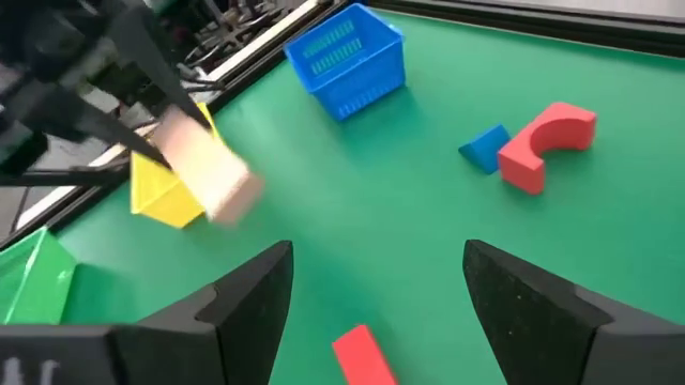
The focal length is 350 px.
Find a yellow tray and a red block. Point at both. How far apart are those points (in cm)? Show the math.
Yellow tray: pixel (163, 201), depth ≈ 35.4 cm
Red block: pixel (560, 129), depth ≈ 24.5 cm
Difference in the image plane ≈ 34.5 cm
Depth difference = 35.4 - 24.5 = 10.9 cm
Distance = √(difference in the image plane² + depth difference²) = √(34.5² + 10.9²) = 36.2 cm
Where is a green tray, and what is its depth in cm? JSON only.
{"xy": [36, 262], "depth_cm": 37.2}
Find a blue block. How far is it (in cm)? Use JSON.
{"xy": [478, 150], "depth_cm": 27.4}
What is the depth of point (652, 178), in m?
0.220
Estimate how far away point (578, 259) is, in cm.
20.9
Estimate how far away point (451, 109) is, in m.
0.340
